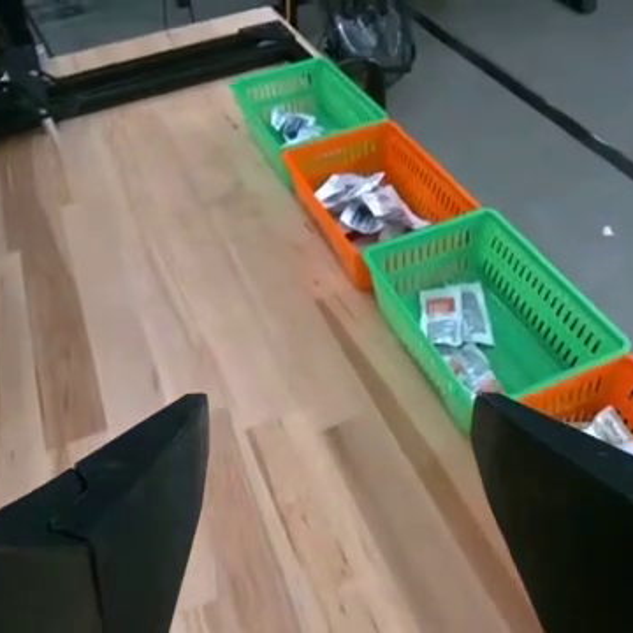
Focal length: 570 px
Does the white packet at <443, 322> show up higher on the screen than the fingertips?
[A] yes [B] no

A

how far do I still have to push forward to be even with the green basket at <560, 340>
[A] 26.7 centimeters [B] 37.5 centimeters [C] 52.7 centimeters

A

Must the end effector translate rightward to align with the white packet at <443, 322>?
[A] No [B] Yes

B

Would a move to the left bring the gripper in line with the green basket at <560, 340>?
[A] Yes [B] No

B

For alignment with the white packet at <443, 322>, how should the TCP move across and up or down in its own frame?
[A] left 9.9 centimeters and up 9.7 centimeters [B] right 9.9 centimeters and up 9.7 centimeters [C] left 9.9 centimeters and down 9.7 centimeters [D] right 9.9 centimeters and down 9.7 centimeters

D

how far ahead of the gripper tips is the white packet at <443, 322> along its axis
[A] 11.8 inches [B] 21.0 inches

A

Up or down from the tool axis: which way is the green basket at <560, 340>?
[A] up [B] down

B

